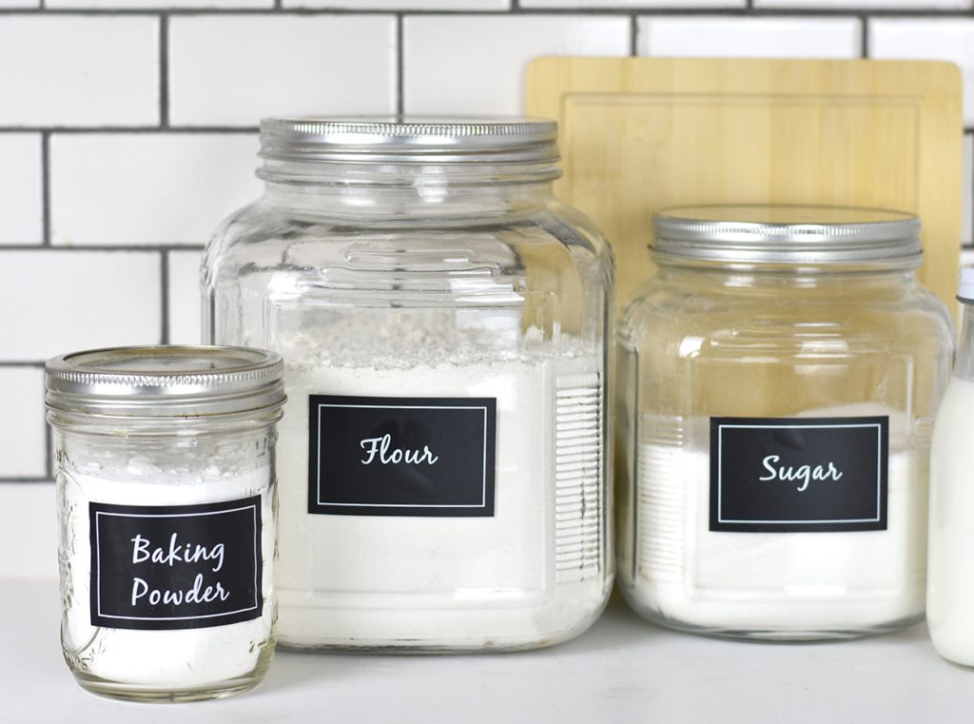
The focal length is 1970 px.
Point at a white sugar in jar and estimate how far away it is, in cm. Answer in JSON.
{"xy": [779, 422], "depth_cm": 85.9}
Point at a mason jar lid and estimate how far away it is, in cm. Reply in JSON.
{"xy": [409, 141], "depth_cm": 83.7}
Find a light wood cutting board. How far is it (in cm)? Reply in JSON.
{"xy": [755, 143], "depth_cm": 98.0}
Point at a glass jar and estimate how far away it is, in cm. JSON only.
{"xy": [426, 380], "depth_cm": 83.7}
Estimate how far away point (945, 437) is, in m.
0.842
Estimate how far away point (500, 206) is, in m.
0.871
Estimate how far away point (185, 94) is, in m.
0.978
